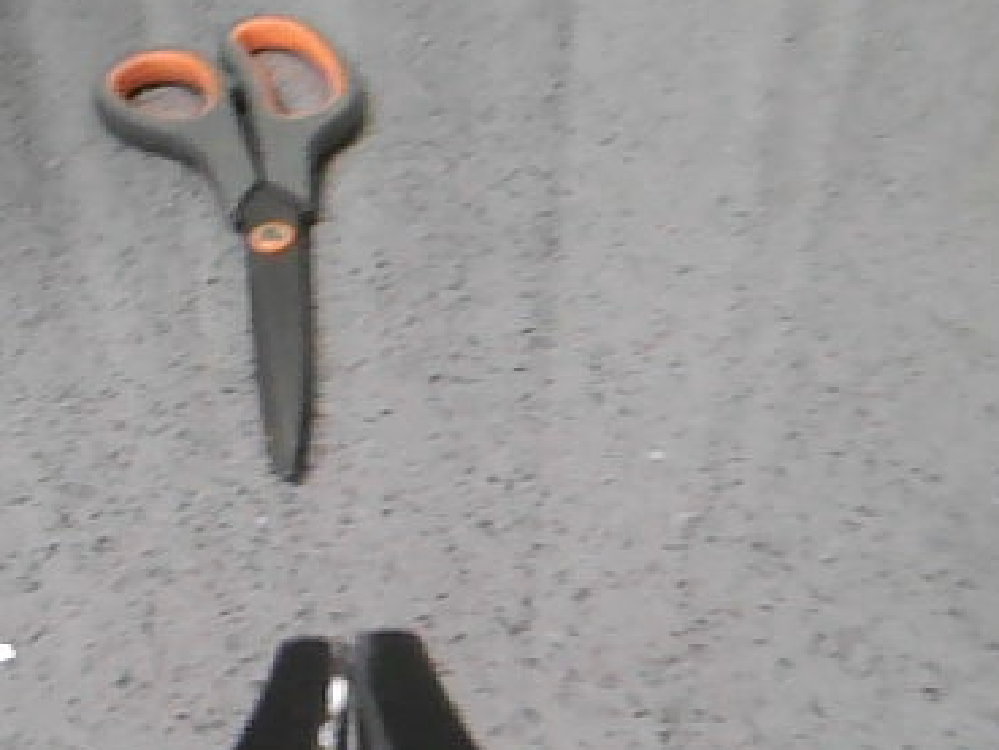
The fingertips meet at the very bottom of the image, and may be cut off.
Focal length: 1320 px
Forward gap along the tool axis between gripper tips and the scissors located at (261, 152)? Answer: Approximately 278 millimetres
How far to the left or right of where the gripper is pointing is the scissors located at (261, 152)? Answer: Left 22 millimetres
